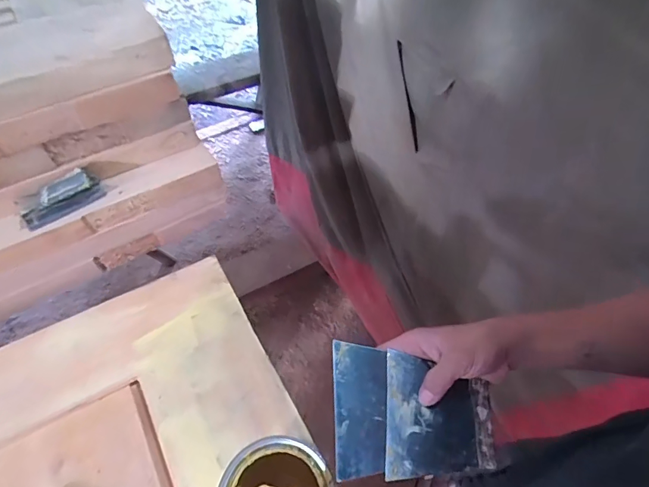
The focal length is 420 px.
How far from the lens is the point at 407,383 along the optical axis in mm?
398

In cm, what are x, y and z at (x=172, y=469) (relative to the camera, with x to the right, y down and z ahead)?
(-18.1, 26.9, 49.9)

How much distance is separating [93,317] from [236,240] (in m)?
1.20

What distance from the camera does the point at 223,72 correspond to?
1.67m

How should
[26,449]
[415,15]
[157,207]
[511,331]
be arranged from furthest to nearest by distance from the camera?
1. [415,15]
2. [157,207]
3. [26,449]
4. [511,331]

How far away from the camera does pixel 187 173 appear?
2.211 ft

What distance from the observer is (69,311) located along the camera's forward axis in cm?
160.8

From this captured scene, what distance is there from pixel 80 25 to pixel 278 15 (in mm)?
612

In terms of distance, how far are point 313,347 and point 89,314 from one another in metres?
0.98

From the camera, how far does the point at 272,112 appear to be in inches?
56.04

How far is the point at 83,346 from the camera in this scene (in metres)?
0.58

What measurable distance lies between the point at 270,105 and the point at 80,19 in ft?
2.91

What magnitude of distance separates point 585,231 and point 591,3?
0.29m

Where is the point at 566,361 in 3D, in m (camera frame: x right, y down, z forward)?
(0.228, 0.111, 0.395)

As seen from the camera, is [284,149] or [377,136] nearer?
[377,136]

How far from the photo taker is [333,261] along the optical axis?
149.9 cm

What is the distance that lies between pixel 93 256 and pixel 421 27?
68.3 centimetres

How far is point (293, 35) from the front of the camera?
105.0 cm

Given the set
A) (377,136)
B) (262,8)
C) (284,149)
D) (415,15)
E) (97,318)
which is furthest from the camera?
(284,149)

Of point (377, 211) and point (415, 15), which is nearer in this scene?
point (415, 15)

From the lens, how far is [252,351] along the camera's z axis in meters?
0.58

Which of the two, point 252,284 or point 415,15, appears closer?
point 415,15

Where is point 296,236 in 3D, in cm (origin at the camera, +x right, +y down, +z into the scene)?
(-11.6, -3.0, 171.8)
